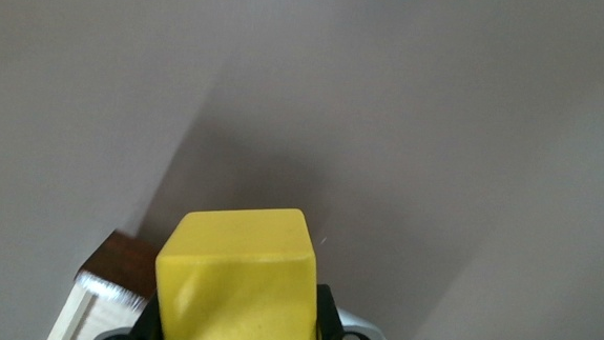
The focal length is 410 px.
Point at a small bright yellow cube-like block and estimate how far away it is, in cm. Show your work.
Location: (236, 275)
Endpoints: (159, 306), (315, 302)
Size in pixels = √((315 - 159)² + (306 - 302)²) = 156 px
Actual size ≈ 4.8 cm
Depth = focal length × actual size / size in pixels = 410 × 4.8 / 156 = 12.6 cm
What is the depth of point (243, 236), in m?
0.14
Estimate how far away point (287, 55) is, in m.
0.41
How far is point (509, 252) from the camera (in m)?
0.46
